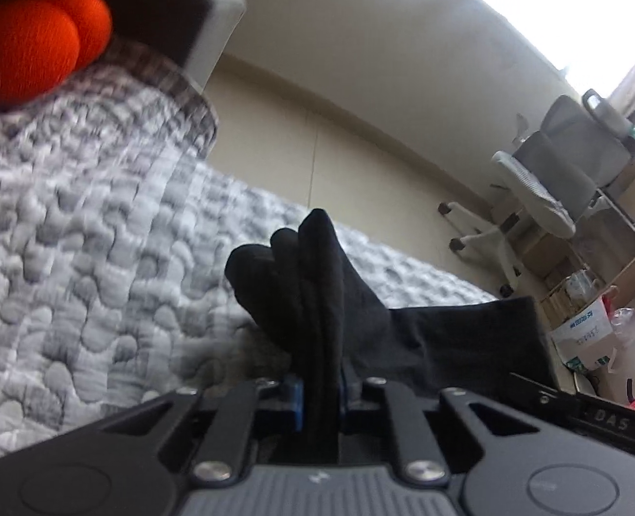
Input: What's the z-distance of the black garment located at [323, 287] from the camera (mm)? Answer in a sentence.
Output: The z-distance from the camera to the black garment located at [323, 287] is 147 millimeters.
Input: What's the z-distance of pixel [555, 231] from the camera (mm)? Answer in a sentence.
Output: The z-distance from the camera to pixel [555, 231] is 1371 millimeters.
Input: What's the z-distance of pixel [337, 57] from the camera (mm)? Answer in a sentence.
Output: The z-distance from the camera to pixel [337, 57] is 1831 millimeters.
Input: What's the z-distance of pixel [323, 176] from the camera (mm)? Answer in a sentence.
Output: The z-distance from the camera to pixel [323, 176] is 1479 millimeters.
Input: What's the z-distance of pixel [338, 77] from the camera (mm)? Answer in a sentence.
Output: The z-distance from the camera to pixel [338, 77] is 1906 millimeters.
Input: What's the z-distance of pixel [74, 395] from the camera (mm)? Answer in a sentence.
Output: The z-distance from the camera to pixel [74, 395] is 130 millimeters.
